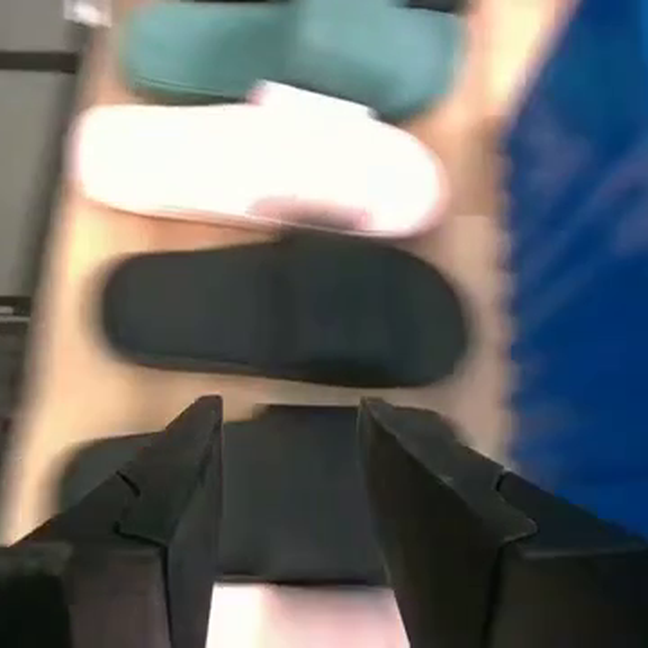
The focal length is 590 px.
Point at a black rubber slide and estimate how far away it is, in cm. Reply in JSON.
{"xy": [326, 308], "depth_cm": 36.2}
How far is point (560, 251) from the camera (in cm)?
30.1
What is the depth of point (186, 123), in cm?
41.3
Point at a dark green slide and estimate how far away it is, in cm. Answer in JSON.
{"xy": [362, 51], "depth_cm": 41.4}
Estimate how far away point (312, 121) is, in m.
0.396
